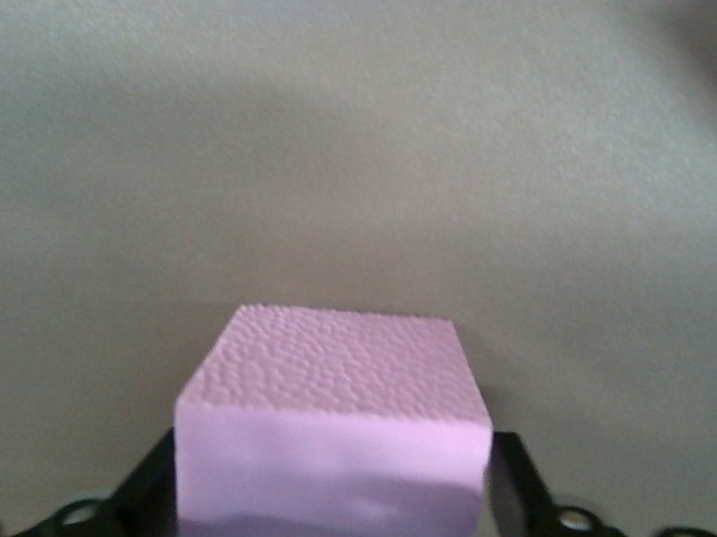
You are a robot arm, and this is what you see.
### Does pointing the jaws straight at the pink block at (333, 427) require an upward or a downward shift in the gripper camera image?
Options: up | down
up

### If I'm looking through this camera, how far away is the pink block at (333, 427)?
Options: 0.347 metres | 0.152 metres | 0.100 metres | 0.229 metres
0.100 metres

